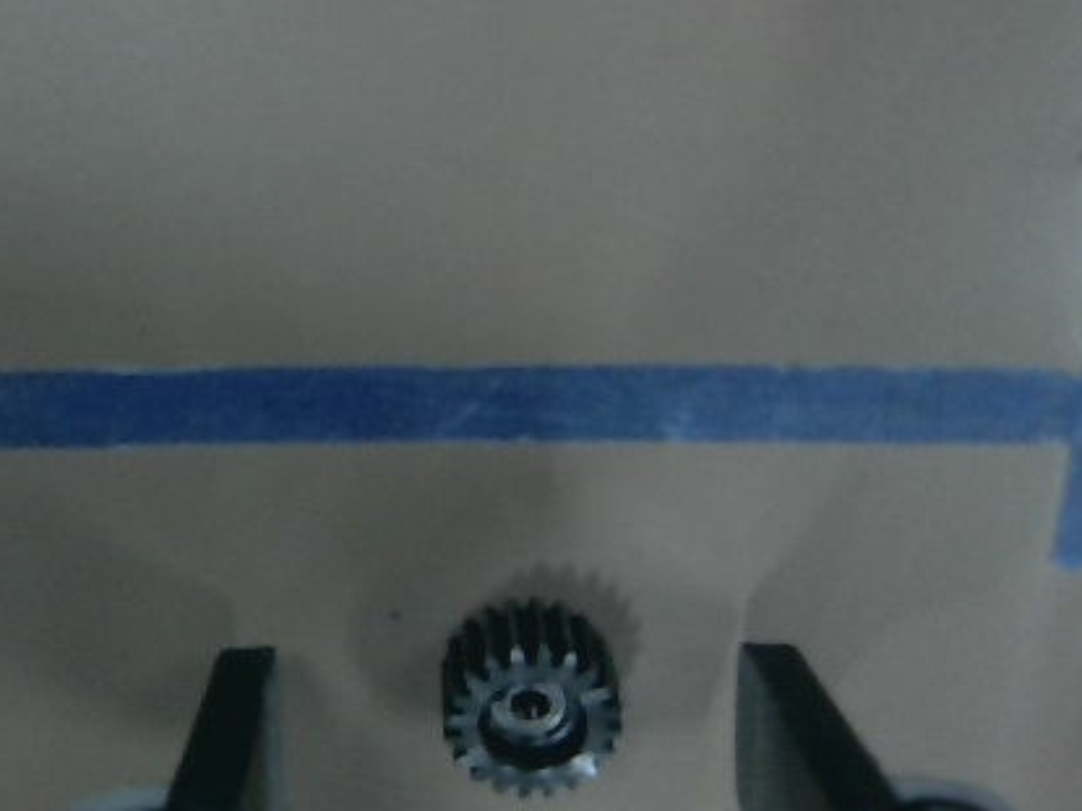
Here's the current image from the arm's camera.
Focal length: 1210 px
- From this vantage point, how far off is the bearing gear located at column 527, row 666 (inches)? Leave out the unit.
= 5.7
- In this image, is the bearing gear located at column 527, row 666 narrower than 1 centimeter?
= Nope.
